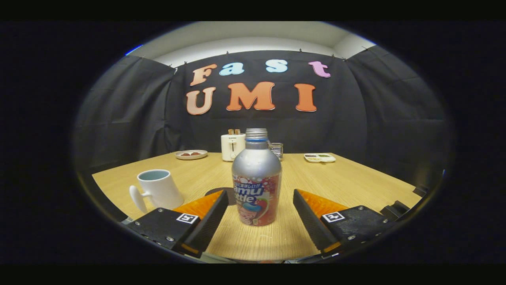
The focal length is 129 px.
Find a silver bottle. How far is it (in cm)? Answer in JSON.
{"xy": [256, 178], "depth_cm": 14.9}
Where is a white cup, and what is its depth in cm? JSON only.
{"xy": [158, 189], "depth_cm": 18.2}
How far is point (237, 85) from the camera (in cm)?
89.8
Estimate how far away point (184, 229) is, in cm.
5.9
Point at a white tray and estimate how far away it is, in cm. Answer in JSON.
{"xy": [319, 158], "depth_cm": 59.0}
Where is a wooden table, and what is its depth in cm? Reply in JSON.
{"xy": [355, 178], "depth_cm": 32.5}
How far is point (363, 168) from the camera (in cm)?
39.6
